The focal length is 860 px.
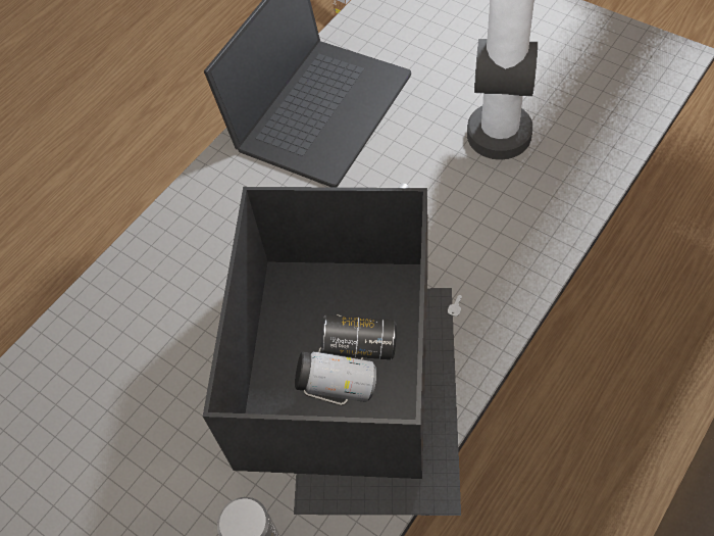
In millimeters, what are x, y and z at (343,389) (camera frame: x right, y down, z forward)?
(-22, 192, 1364)

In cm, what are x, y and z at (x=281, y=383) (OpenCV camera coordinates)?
(-12.8, 19.3, 144.6)

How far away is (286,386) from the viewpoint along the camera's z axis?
1.442 metres

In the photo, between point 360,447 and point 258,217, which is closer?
point 360,447

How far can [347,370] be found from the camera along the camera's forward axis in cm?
136.5

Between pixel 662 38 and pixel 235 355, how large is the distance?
3.753ft

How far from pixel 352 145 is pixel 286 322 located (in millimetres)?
407

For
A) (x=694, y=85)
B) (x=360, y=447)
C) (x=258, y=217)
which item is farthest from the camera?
(x=694, y=85)

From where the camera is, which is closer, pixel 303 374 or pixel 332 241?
pixel 303 374

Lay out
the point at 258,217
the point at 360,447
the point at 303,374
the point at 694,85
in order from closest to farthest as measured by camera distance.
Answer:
the point at 360,447, the point at 303,374, the point at 258,217, the point at 694,85

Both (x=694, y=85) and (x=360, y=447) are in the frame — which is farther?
(x=694, y=85)

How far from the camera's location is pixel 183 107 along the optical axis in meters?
2.686

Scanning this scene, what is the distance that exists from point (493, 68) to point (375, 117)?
31.1 cm

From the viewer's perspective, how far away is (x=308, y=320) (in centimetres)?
150.7

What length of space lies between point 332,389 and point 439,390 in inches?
7.27

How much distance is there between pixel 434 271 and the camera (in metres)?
1.546

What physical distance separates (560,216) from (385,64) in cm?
51.5

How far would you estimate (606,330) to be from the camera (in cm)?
216.4

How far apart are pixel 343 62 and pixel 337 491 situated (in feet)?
3.027

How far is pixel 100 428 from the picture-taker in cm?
143.0

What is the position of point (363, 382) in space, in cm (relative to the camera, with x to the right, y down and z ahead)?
(1.0, 18.1, 136.6)

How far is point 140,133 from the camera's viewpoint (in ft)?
8.666

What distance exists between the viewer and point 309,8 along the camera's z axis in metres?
1.792
